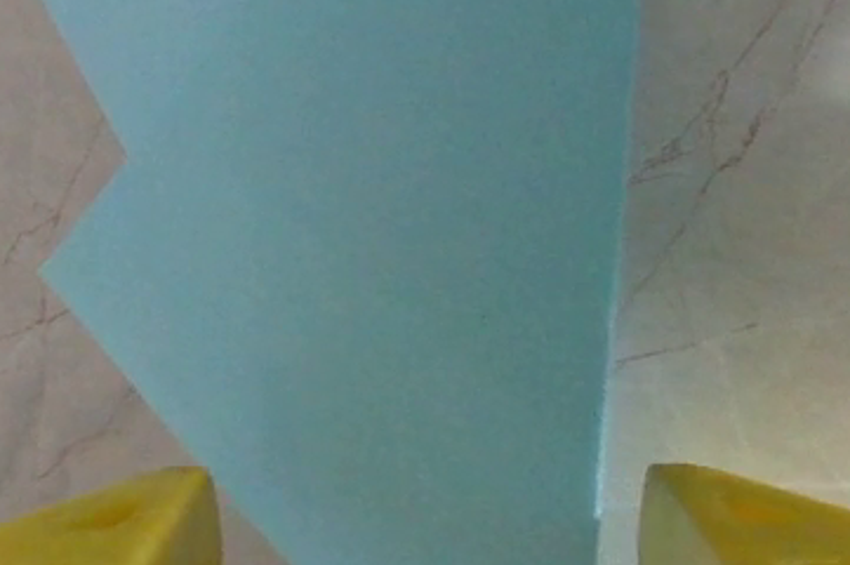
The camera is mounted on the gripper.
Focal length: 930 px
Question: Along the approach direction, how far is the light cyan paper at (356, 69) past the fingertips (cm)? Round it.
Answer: Roughly 4 cm.

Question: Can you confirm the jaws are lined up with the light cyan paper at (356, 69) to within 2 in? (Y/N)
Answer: Y

